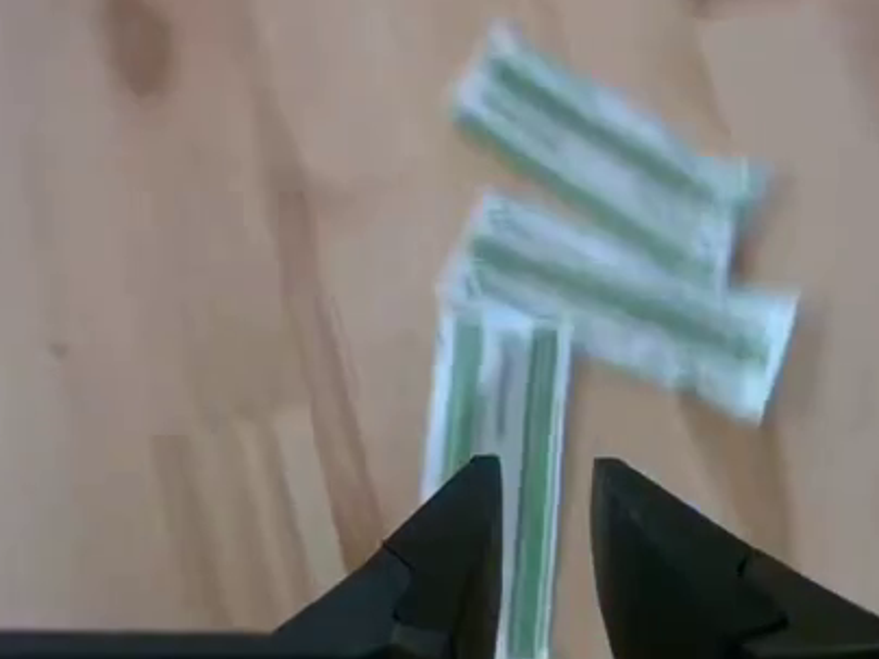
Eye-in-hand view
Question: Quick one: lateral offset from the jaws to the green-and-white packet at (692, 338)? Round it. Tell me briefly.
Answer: Something like 2 inches right.

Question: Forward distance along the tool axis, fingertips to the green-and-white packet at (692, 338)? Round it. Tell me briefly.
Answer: About 4 inches.

